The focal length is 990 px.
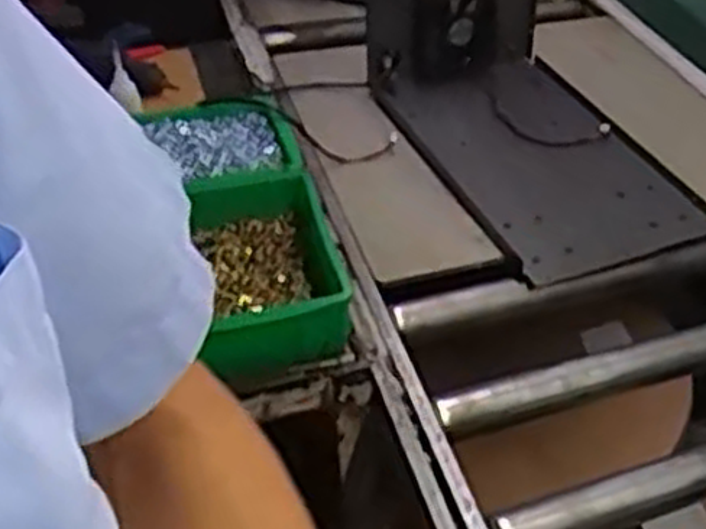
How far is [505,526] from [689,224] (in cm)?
49.3

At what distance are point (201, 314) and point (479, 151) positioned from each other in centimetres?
94.8

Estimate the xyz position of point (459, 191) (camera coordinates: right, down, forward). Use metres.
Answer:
(0.133, -0.091, 1.234)

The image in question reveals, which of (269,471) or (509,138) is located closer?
(269,471)

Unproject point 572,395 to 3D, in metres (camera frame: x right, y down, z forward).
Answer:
(0.226, 0.135, 1.014)

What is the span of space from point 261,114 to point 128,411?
2.887ft

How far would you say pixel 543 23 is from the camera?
5.429ft

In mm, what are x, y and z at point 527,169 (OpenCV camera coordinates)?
(230, -124, 1289)

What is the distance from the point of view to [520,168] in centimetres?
128.6

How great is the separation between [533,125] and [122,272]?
3.546 feet

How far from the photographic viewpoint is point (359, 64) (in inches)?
57.08

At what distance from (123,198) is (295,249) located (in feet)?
2.403

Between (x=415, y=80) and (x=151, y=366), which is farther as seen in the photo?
(x=415, y=80)

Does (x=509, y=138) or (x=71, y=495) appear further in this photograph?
(x=509, y=138)

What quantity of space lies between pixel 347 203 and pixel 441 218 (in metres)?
0.118

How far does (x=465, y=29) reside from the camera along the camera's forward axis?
4.626 feet

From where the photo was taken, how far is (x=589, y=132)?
132.9cm

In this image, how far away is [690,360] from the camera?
1.040 m

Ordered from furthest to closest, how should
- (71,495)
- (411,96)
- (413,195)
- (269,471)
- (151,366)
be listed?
(411,96) → (413,195) → (269,471) → (151,366) → (71,495)

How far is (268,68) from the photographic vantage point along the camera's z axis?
149.9 cm

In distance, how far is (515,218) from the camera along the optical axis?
117.7 centimetres

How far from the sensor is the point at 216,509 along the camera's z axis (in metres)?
0.412

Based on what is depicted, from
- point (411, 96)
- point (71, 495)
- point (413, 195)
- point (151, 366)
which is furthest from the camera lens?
point (411, 96)
